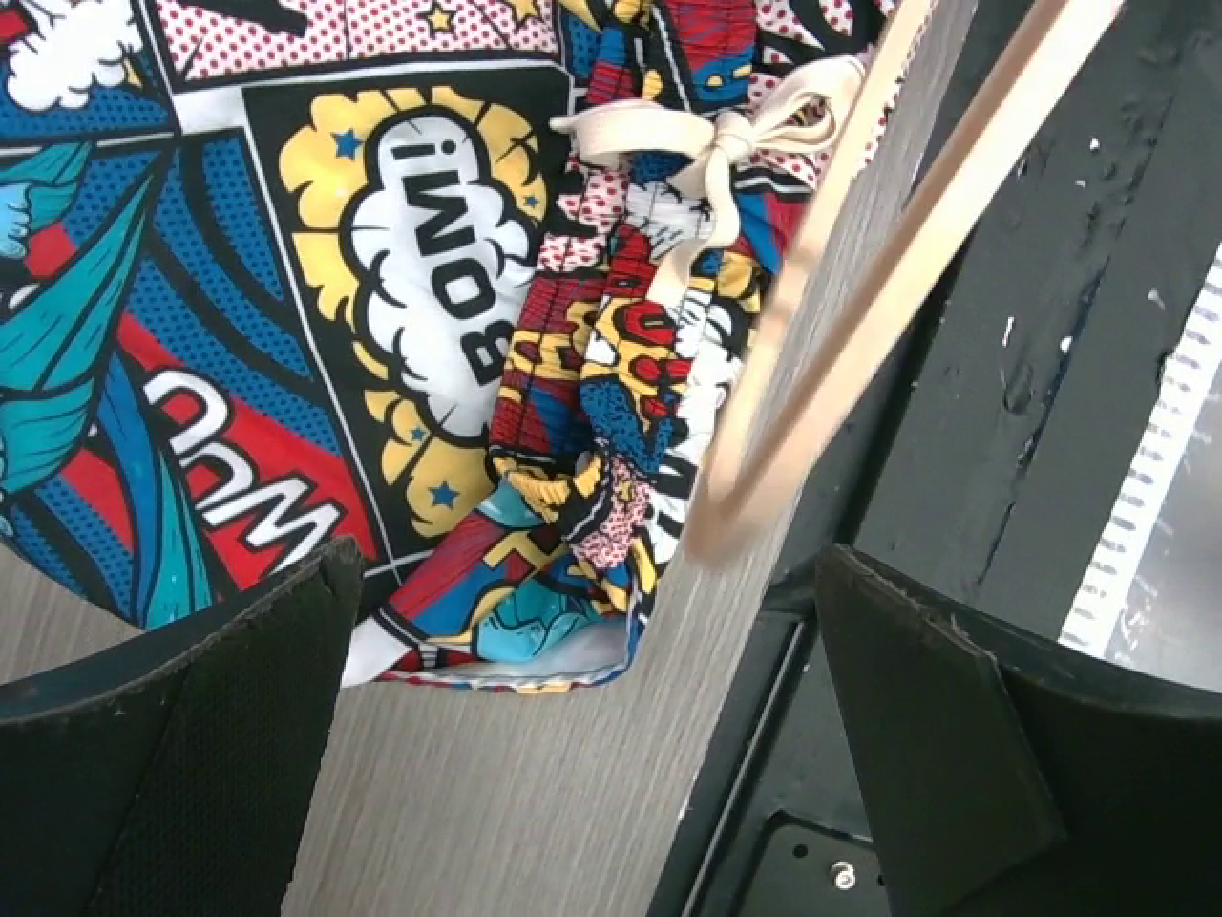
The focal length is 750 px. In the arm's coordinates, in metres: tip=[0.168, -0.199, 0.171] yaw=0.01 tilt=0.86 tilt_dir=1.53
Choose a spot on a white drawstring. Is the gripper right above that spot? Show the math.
White drawstring: pixel (631, 125)
Going straight down, the gripper lands at: (581, 514)
Gap right in the image ~ 0.017 m
Gap up in the image ~ 0.129 m
Image right, in the arm's axes = (cos(yaw), sin(yaw)) = (cos(0.01), sin(0.01)) = (1.000, 0.010)
Image up, in the arm's axes = (-sin(yaw), cos(yaw)) = (-0.010, 1.000)
Move = gap right * image right + gap up * image up = 0.017 * (1.000, 0.010) + 0.129 * (-0.010, 1.000) = (0.016, 0.129) m
Goal = tip + move = (0.168, -0.199) + (0.016, 0.129) = (0.184, -0.070) m
Distance to move = sqrt(0.016**2 + 0.129**2) = 0.130 m
Lined up (within 0.02 m)? 0.130 >= 0.02, so no
